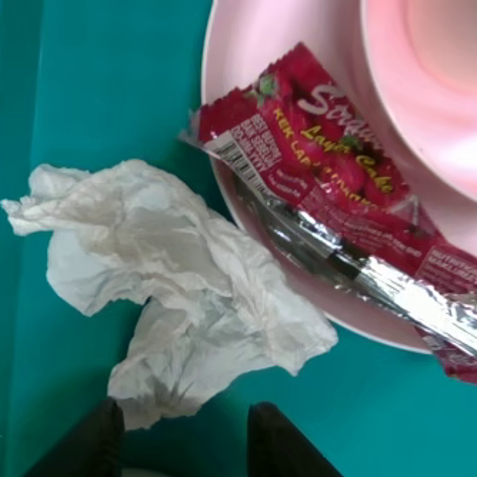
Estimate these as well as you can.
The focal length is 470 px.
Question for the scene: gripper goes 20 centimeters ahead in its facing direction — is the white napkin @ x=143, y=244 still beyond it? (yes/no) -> no
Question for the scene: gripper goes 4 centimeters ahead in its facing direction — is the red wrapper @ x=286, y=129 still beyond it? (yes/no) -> yes
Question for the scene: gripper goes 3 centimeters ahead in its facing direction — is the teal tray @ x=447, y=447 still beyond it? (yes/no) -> yes
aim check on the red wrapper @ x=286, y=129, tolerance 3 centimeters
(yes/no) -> no
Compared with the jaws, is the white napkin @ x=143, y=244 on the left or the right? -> left
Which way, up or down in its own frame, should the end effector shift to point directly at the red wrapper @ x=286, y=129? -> up
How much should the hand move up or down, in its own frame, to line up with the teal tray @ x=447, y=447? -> 8.0 centimeters down
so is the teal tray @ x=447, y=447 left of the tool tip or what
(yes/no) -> no
